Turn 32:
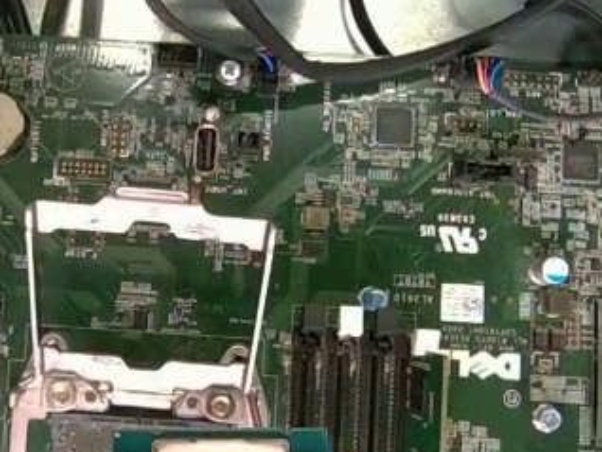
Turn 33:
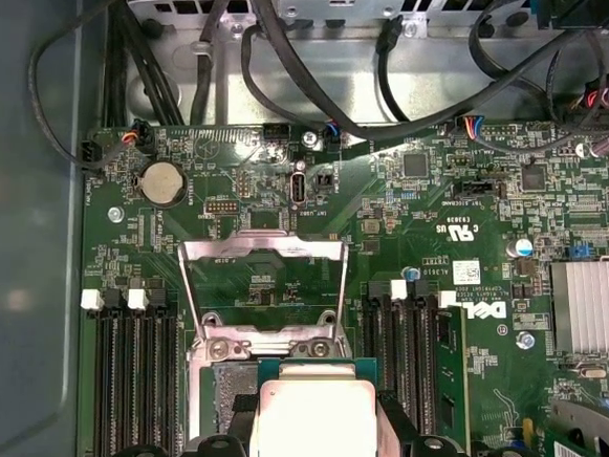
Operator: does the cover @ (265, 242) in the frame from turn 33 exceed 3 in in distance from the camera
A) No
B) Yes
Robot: B)
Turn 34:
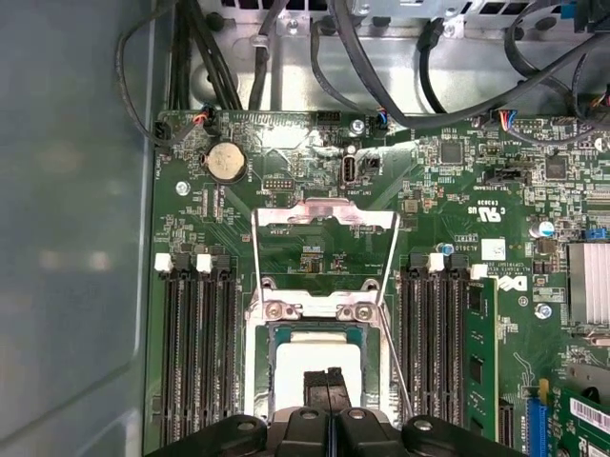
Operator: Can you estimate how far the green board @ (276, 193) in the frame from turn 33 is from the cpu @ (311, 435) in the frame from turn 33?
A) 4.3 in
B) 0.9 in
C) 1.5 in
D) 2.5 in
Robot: A)
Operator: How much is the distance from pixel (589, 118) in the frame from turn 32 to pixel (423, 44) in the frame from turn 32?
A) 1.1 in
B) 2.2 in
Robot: B)
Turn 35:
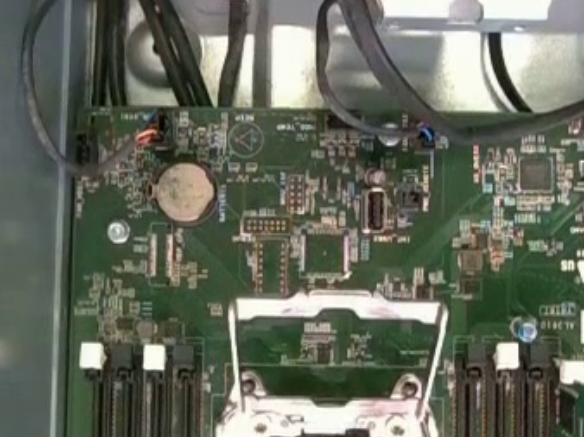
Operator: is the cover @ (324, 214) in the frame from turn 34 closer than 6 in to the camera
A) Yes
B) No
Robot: B)
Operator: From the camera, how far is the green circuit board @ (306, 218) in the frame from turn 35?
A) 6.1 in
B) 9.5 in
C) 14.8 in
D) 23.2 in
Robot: B)
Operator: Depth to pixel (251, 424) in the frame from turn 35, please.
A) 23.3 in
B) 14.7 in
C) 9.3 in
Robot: C)
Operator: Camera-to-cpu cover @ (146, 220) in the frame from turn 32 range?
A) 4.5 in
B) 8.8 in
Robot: B)
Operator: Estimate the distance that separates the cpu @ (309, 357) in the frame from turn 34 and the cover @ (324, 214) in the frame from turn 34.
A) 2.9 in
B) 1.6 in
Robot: A)
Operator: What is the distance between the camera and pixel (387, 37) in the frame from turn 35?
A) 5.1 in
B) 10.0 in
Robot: B)
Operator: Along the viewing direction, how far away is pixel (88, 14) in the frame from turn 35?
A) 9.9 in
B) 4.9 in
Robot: A)
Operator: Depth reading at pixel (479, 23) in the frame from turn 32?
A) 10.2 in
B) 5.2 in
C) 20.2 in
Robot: A)
